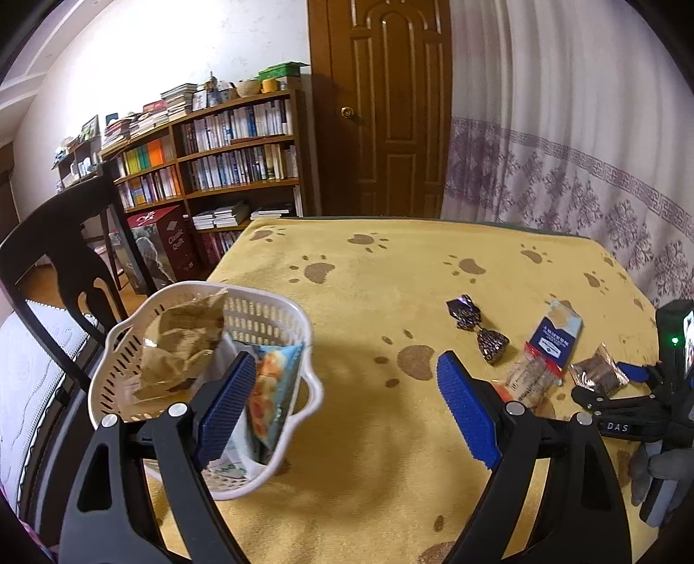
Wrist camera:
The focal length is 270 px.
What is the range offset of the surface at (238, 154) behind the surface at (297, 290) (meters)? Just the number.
1.032
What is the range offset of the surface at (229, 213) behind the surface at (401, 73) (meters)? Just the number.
0.364
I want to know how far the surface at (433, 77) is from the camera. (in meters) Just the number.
1.144
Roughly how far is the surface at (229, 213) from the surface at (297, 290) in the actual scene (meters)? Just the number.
1.441
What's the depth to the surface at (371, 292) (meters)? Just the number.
0.324
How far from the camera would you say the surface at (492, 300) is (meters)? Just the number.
0.308
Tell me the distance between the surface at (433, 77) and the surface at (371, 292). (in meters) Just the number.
1.548
